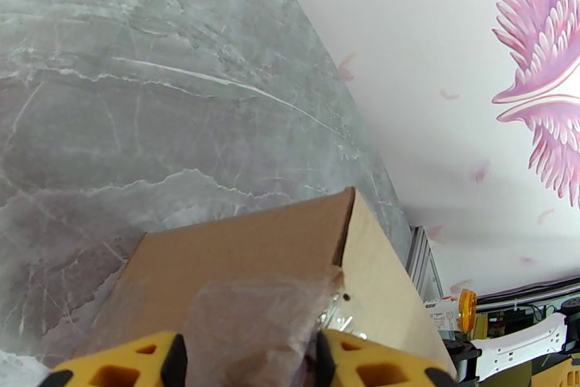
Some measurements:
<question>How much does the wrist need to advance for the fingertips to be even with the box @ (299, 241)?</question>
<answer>3.9 cm ahead.</answer>
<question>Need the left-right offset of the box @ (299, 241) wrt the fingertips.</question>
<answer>Something like 1.6 cm right.</answer>
